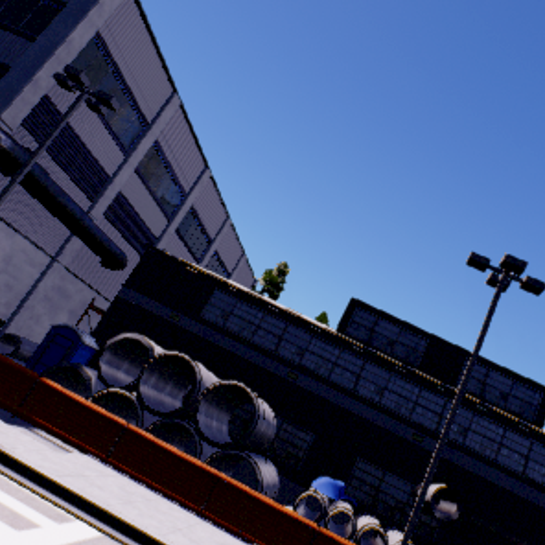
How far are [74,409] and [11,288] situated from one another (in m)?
10.2

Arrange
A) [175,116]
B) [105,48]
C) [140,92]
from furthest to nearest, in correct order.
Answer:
[175,116] > [140,92] > [105,48]

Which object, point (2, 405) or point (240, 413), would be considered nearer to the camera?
point (2, 405)

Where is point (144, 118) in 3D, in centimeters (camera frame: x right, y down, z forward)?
(-605, -761, 2898)

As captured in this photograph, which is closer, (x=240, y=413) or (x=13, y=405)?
(x=13, y=405)

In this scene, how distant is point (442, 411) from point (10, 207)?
63.6 ft

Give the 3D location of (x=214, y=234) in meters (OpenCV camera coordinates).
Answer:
(-4.02, -3.03, 44.57)

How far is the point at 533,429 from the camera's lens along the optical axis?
24656mm

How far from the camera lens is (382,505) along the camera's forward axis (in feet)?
81.5

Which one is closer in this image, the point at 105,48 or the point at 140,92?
the point at 105,48

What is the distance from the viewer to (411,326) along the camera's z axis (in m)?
29.7

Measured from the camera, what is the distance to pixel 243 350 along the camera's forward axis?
27268 mm

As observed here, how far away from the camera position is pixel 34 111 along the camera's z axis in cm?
2236

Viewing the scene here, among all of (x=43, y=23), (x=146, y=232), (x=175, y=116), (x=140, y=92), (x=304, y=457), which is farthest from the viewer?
(x=146, y=232)

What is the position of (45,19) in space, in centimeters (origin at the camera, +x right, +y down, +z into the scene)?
(-841, -962, 2245)

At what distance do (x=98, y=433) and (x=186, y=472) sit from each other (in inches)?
109

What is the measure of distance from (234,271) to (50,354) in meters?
28.9

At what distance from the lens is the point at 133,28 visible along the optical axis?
24.9m

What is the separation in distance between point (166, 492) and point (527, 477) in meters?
15.3

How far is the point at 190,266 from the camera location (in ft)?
93.9

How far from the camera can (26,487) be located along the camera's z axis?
40.5 ft

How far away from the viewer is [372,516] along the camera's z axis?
23.4 meters

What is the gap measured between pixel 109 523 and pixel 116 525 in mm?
150
